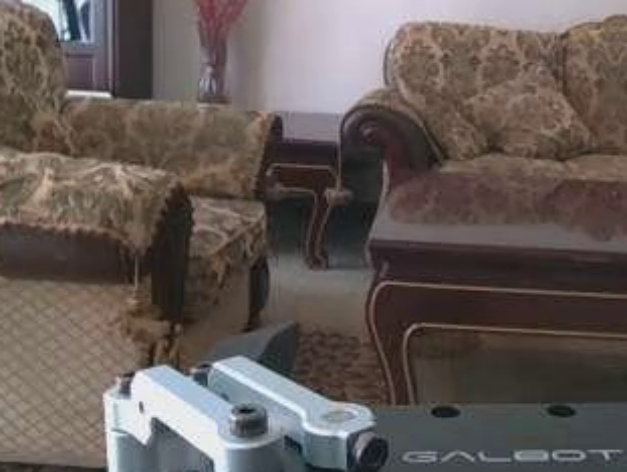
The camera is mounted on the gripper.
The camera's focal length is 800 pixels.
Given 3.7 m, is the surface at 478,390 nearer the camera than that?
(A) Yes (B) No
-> (A) Yes
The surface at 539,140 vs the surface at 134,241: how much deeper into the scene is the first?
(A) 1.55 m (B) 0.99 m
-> (A) 1.55 m
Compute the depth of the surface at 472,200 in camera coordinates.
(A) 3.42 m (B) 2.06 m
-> (B) 2.06 m
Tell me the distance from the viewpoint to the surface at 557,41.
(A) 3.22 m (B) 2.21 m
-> (A) 3.22 m
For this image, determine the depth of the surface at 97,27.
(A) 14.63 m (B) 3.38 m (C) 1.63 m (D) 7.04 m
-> (B) 3.38 m
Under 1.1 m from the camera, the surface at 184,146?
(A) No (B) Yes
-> (A) No
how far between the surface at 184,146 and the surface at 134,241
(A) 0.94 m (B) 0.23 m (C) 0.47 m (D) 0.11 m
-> (A) 0.94 m
